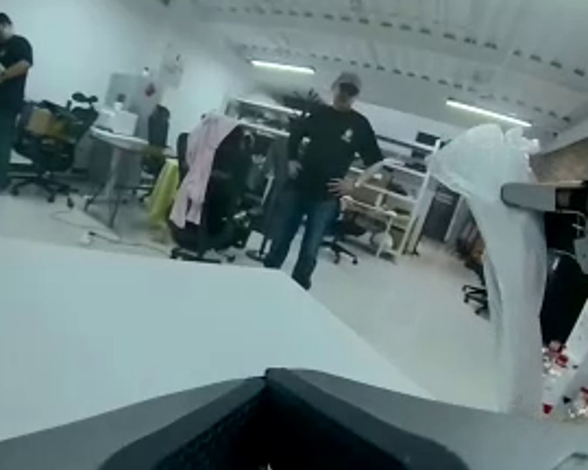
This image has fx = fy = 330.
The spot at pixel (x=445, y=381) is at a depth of 79.0 in.
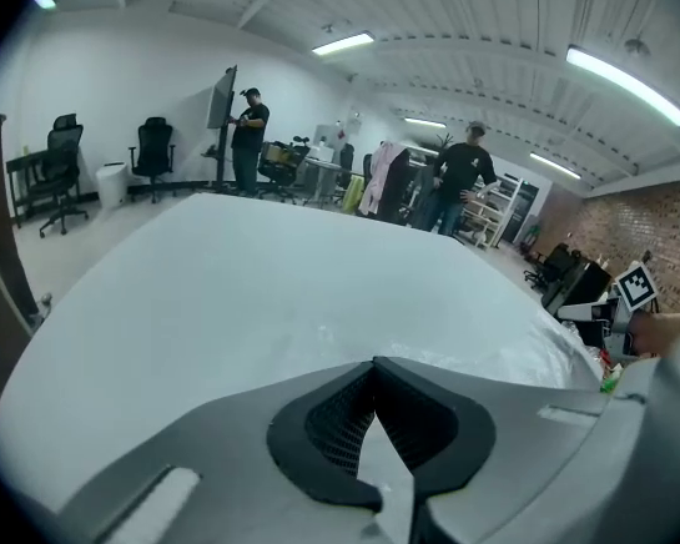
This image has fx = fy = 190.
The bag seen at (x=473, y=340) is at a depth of 8.3 in.
